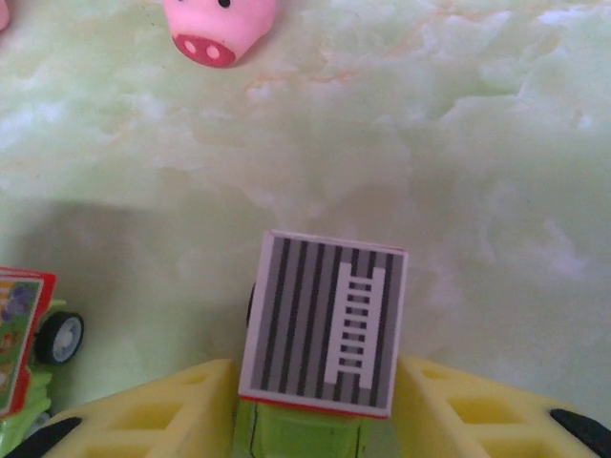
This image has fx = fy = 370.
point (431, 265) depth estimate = 10.3 cm.
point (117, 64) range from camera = 11.2 cm.
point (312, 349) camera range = 6.5 cm.
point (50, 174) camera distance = 10.5 cm.
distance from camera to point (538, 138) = 11.1 cm.
